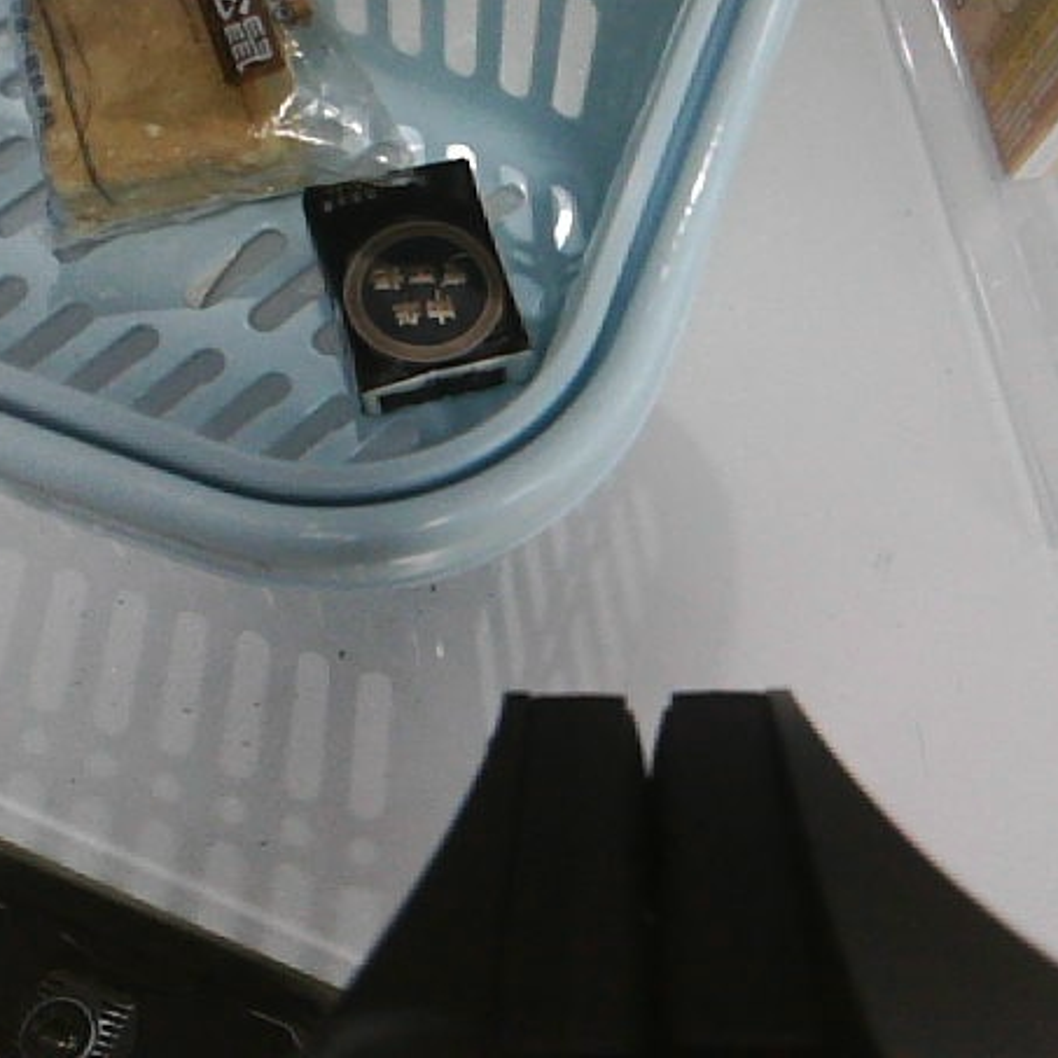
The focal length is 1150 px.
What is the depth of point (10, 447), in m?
0.18
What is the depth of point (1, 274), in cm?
37.3
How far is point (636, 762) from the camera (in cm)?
10.3
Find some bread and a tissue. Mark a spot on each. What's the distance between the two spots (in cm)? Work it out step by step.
Bread: at (157, 66), depth ≈ 35.0 cm
Tissue: at (419, 286), depth ≈ 36.2 cm
Gap in the image plane ≈ 9.9 cm
Depth gap = 36.2 - 35.0 = 1.2 cm
Straight-line distance = √(gap in the image plane² + depth gap²) = √(9.9² + 1.2²) = 10.0 cm
